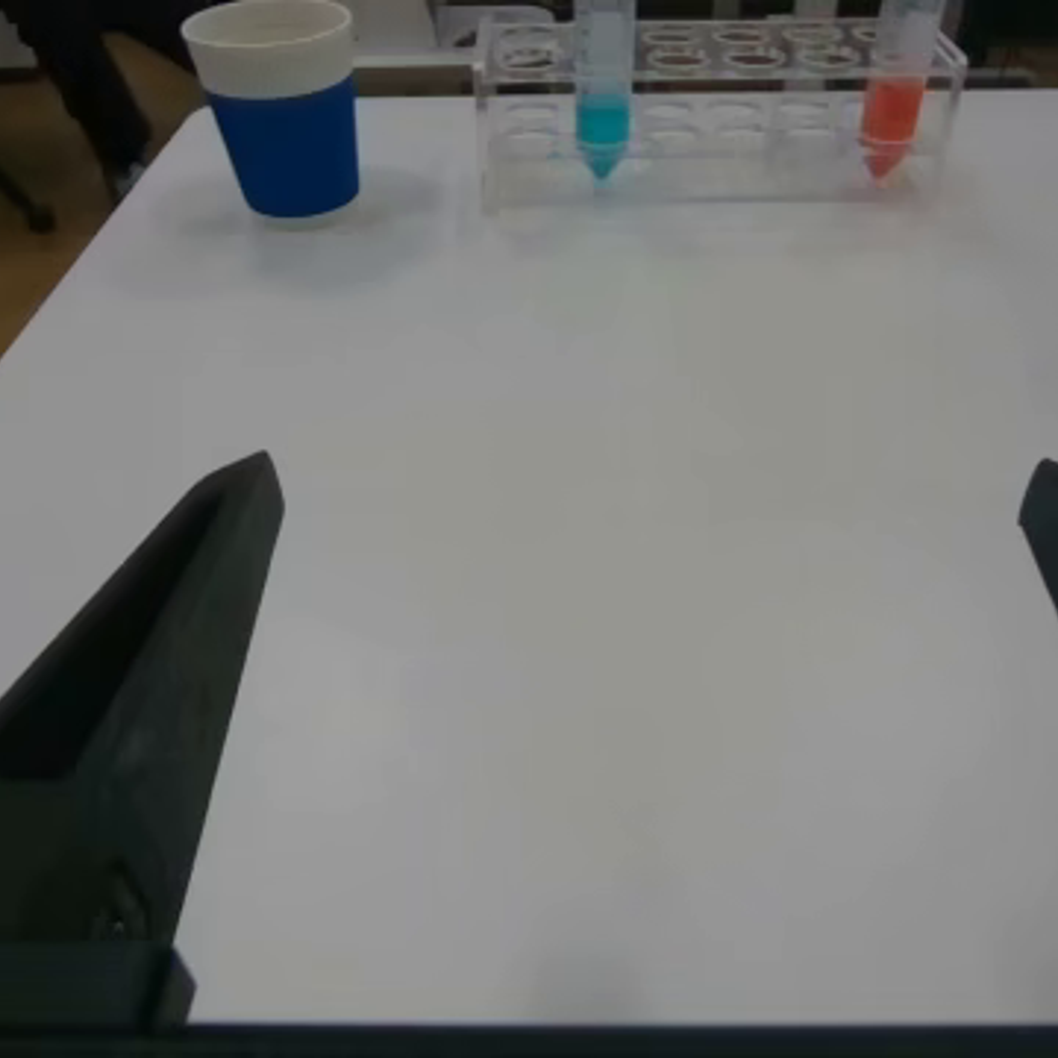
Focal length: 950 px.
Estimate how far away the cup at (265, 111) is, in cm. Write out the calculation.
Real span ≈ 6.6 cm
Opposite edges: (213, 114), (354, 108)
Span in pixels = √((354 − 213)² + (114 − 108)²) = 141 px
Depth = focal length × real span ÷ span in pixels = 950 × 6.6 ÷ 141 = 44.5 cm
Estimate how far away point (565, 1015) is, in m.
0.214
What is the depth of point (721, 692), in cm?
27.8
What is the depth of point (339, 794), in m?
0.255
